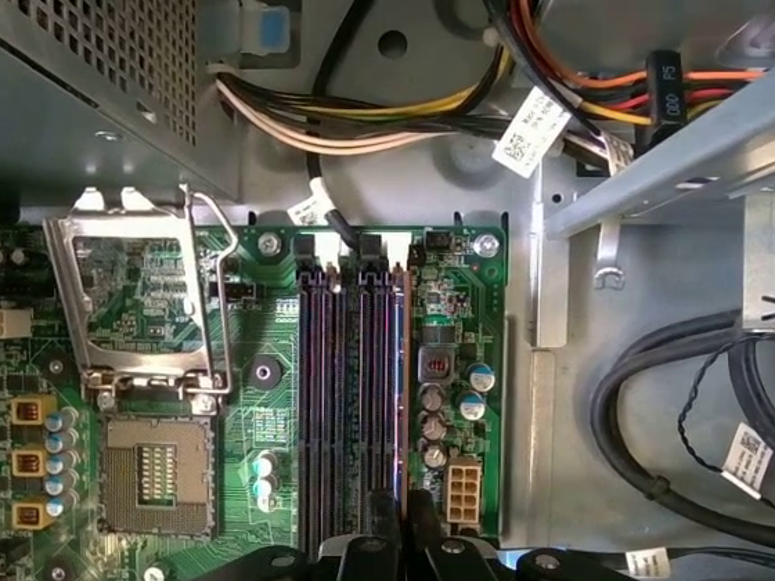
(1) Horizontally in the camera view, the space between the white power connector seen at (461, 491) and the open CPU socket seen at (158, 469) lies on which side of the open CPU socket seen at (158, 469), left or right?
Solution: Right
(2) Which would use up more space in a suitcase: the open CPU socket seen at (158, 469) or the white power connector seen at (461, 491)?
Solution: The open CPU socket
(3) If a tape measure were stretched from the white power connector seen at (461, 491) to the open CPU socket seen at (158, 469), which way would it unroll in the image, left or right?
Solution: Left
(4) If each had a box made to fit it snugly and you swapped their boxes, which would rattle around loosely, the open CPU socket seen at (158, 469) or the white power connector seen at (461, 491)?
Solution: The white power connector
